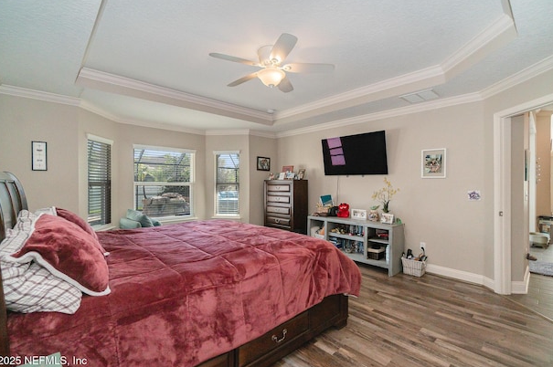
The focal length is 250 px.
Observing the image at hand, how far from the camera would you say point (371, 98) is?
364 centimetres

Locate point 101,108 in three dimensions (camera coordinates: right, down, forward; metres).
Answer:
(-2.70, -1.16, 3.97)

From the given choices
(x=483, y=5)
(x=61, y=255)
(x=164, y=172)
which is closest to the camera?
(x=61, y=255)

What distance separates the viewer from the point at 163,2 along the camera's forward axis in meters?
1.96

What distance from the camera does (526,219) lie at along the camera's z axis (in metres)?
3.37

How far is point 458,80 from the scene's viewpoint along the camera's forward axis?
2.90m

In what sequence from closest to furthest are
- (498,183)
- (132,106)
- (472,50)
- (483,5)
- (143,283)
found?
(143,283) → (483,5) → (472,50) → (498,183) → (132,106)

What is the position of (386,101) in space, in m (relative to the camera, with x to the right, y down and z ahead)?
(1.58, -1.17, 3.63)

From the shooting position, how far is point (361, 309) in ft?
8.91

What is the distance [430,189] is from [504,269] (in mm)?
1265

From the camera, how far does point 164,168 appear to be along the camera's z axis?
5.11 metres

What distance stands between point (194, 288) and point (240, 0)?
206 centimetres

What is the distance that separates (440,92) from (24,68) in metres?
4.68

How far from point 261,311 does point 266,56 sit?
2.39 metres

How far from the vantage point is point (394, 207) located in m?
4.10

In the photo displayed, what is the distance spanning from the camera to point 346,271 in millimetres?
2378

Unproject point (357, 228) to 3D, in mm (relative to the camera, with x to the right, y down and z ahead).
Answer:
(1372, 763, 4269)

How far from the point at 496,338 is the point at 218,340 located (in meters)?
2.37

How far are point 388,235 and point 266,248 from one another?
7.83ft

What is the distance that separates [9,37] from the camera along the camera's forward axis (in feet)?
6.74

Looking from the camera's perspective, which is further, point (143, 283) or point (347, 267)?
point (347, 267)

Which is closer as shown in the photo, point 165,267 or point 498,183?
point 165,267
